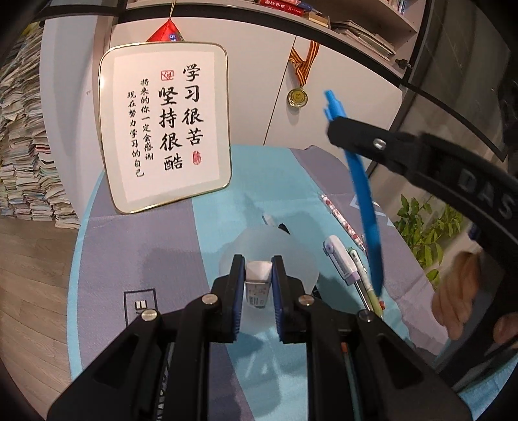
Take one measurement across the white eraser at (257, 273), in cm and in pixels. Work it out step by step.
Actual size: about 1.3 cm
Edge pixels: (257, 281), (259, 261)
Size in pixels = sqrt((259 - 257)^2 + (281 - 261)^2) = 20 px
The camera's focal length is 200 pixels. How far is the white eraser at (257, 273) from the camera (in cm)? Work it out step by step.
Depth = focal length * actual size / size in pixels = 200 * 1.3 / 20 = 13.0 cm
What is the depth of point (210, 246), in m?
0.245
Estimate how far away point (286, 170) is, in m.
0.412
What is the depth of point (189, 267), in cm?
21.7
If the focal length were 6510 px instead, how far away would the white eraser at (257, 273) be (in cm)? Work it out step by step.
Depth = focal length * actual size / size in pixels = 6510 * 1.3 / 20 = 423.1 cm
